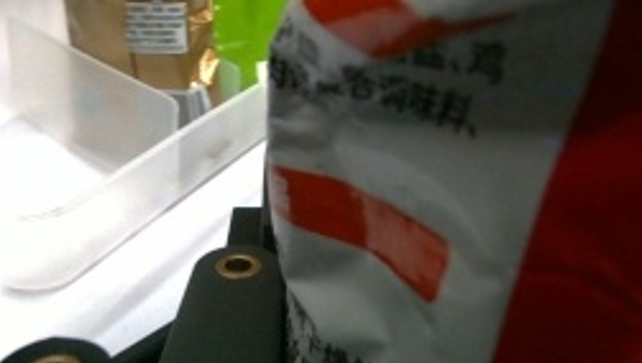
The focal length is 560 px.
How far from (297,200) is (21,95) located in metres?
0.300

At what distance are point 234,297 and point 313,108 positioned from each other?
0.109ft

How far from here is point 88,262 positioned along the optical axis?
0.238 meters

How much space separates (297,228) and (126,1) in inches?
8.37

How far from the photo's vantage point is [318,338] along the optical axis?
7.0cm

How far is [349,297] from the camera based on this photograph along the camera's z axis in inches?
2.59

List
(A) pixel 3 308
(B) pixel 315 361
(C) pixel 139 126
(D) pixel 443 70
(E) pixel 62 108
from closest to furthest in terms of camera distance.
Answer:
(D) pixel 443 70
(B) pixel 315 361
(A) pixel 3 308
(C) pixel 139 126
(E) pixel 62 108

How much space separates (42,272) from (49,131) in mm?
119

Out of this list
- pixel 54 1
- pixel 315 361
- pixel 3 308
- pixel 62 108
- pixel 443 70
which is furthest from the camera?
pixel 54 1

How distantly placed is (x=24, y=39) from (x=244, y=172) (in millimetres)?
140

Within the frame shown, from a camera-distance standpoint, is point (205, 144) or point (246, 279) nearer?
point (246, 279)

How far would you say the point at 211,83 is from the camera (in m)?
0.276

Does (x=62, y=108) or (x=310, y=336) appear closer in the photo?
(x=310, y=336)

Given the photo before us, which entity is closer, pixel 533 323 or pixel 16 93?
pixel 533 323

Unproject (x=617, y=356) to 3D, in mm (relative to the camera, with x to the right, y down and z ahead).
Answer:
(26, 16, 51)

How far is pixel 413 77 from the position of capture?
0.173ft

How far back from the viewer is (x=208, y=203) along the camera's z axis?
0.293m

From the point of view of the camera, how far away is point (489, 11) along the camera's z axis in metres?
0.046

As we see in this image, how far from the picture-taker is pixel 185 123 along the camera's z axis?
0.274 meters

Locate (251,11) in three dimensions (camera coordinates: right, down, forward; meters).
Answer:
(-0.038, -0.093, 0.297)

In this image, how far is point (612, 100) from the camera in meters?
0.044

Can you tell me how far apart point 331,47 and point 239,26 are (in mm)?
254

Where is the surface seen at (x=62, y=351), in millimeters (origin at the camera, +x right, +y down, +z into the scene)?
(-33, 22, 71)
